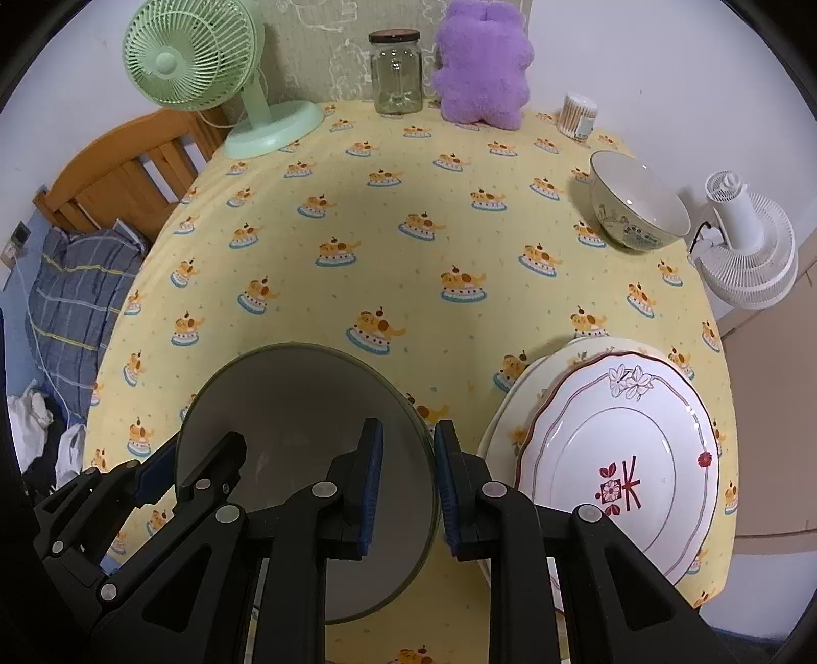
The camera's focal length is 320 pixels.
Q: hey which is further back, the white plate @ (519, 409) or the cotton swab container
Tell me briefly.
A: It's the cotton swab container.
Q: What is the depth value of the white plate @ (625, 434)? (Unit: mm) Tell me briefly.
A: Close to 175 millimetres.
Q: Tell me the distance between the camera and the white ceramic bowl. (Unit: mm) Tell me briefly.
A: Approximately 258 millimetres.
